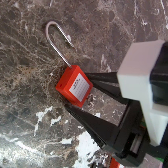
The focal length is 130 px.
Query: What depth would a depth sensor at the camera report for pixel (x=123, y=138), in inches? Digits only.
Result: 6.0
Query: Find the depth of pixel (x=121, y=25). Answer in inches. Digits only.
Result: 11.2
Query: the depth at pixel (x=109, y=130), in inches? Digits only.
Result: 6.2
Query: From where this photo was taken, how far away is pixel (x=46, y=119), in inches? Digits only.
Result: 7.1
Query: Which of pixel (x=80, y=150) or pixel (x=27, y=68) is the shorter distance from the camera?
Result: pixel (x=27, y=68)
